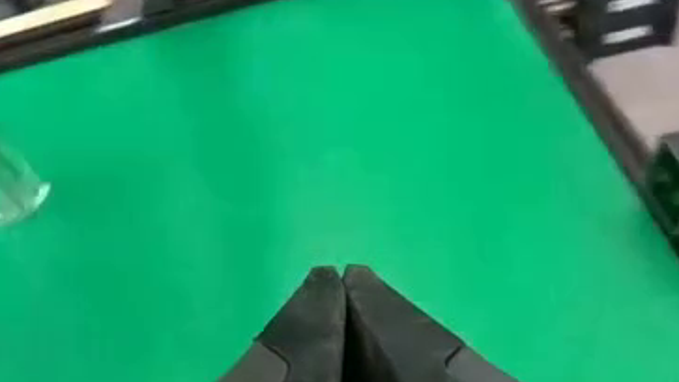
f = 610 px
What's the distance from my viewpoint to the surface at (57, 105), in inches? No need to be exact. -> 25in
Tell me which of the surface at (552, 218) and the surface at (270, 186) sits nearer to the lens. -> The surface at (552, 218)
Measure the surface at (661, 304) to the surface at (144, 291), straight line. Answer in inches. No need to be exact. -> 13in
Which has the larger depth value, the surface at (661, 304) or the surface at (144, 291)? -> The surface at (144, 291)
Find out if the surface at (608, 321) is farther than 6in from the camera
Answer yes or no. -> Yes
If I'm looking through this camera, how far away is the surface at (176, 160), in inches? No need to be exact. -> 21in
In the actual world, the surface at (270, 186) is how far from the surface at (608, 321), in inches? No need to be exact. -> 10in
